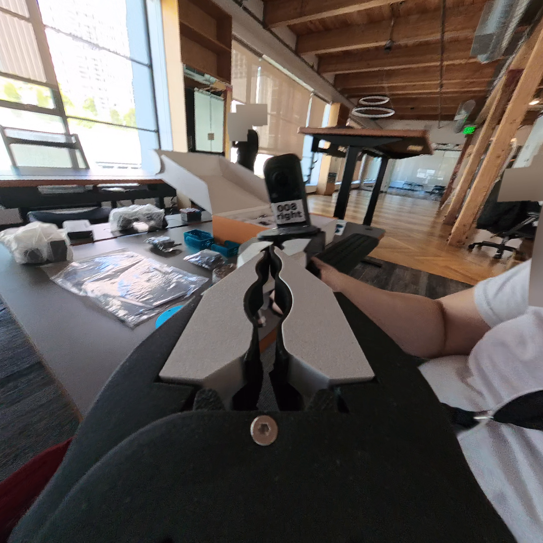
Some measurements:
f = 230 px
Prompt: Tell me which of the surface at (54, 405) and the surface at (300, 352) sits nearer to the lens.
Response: surface at (300, 352)

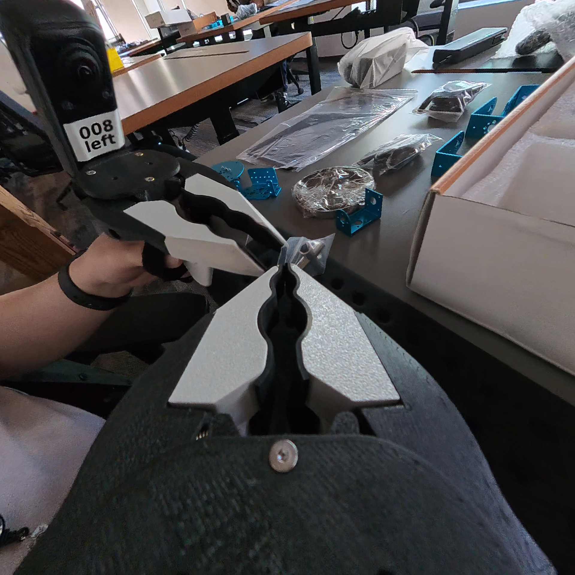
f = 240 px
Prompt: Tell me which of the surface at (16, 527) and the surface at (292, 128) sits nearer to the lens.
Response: surface at (16, 527)

